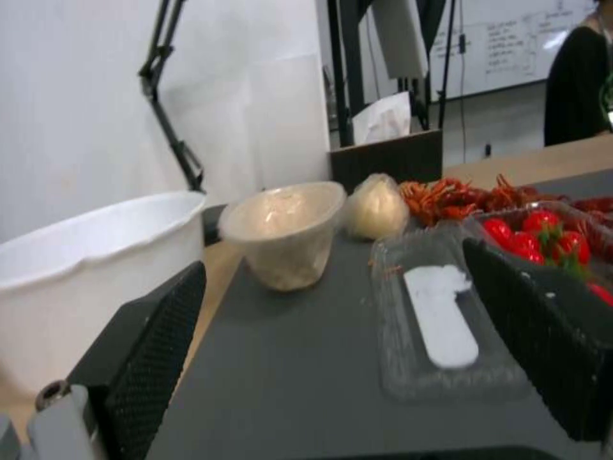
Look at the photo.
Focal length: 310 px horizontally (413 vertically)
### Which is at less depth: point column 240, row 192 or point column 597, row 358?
point column 597, row 358

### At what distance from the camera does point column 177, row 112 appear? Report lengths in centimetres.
72.9

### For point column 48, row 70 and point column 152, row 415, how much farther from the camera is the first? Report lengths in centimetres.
63.5

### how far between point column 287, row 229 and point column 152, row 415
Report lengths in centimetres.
35.9

